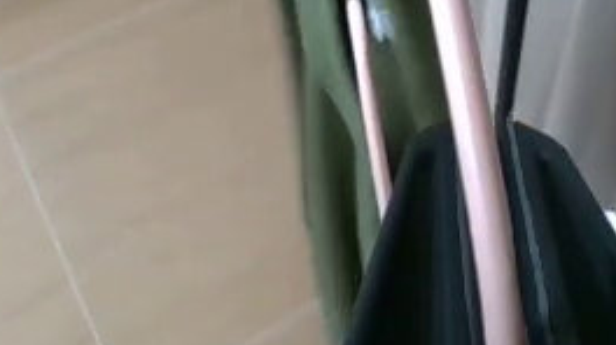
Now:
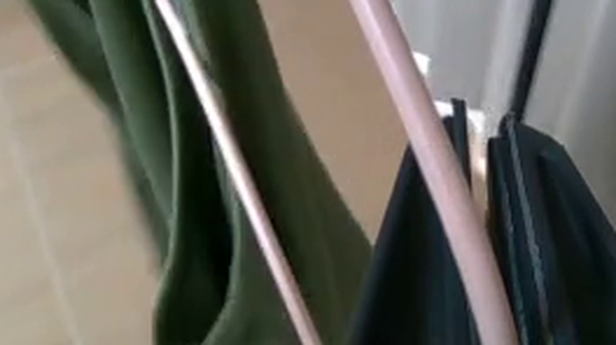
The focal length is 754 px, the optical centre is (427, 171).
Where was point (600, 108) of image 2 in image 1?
[599, 60]
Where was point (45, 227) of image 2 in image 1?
[55, 226]
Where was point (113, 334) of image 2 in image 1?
[132, 327]
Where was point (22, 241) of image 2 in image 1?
[33, 242]
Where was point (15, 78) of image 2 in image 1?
[10, 78]
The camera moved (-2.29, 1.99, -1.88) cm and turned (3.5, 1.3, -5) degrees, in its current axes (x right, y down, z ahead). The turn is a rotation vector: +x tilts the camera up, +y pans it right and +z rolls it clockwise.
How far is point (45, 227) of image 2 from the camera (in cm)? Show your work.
In image 1: (55, 226)
Lens distortion: small
Corrected for the turn = (55, 226) rotated by (-3.5, -1.3, 5) degrees = (26, 239)
Shift in x = 26 - 45 = -19 px
Pixels from centre = 26 - 427 = -401 px
Depth = (focal length * move right - pixels from centre * move ahead) / shift = (754 * (-2.29) - (-401) * (-1.88)) / (-19) = (-1726.66 - 753.88) / (-19) = -2480.54 / (-19) = 130.6 cm
